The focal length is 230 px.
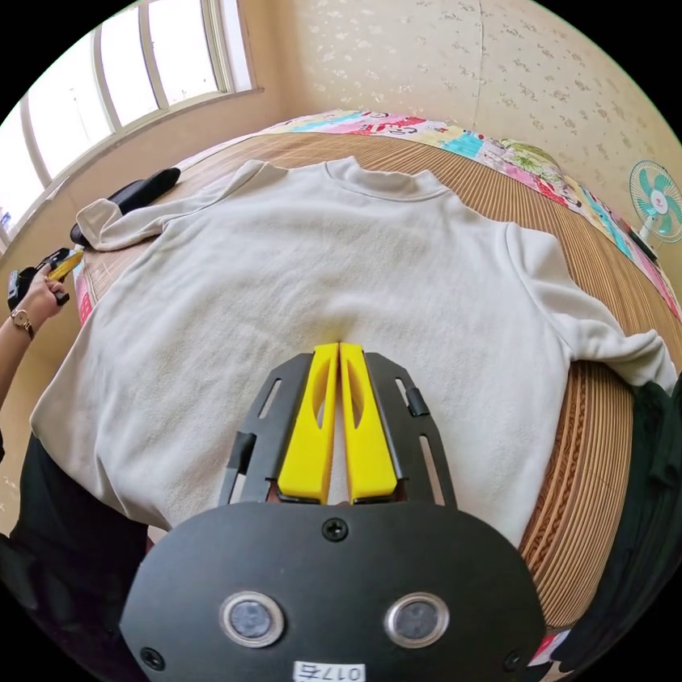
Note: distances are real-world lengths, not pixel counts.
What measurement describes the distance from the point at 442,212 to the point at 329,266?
19.8 cm

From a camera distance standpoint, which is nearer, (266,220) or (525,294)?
(525,294)

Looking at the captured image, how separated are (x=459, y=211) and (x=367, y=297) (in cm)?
22.6

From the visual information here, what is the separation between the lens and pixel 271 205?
30.3 cm

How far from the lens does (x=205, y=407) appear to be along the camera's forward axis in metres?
0.146

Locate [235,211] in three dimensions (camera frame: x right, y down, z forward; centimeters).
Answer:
(-16.4, -20.6, 30.4)

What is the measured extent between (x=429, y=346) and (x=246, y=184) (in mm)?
416

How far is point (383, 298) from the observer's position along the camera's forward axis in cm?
19.6

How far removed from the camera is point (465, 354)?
0.548 ft

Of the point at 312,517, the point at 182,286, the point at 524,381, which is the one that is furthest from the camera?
the point at 182,286

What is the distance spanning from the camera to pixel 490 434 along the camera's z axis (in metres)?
0.133

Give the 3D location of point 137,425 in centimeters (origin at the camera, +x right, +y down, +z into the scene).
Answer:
(-17.0, 6.8, 13.4)

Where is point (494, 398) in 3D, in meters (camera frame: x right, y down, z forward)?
(0.117, 0.042, 0.147)

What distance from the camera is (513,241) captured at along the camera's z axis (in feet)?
0.775

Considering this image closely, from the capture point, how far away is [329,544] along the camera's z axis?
0.040 m

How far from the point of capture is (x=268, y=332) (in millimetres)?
177

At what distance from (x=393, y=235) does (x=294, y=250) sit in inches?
4.48

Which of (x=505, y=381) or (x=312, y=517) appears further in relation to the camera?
(x=505, y=381)

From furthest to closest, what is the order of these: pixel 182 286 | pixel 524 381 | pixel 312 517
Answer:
pixel 182 286, pixel 524 381, pixel 312 517

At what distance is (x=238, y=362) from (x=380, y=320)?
118mm

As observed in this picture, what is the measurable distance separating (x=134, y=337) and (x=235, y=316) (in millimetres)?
123

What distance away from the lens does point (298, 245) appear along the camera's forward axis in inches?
9.37

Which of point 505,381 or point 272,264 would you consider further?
point 272,264
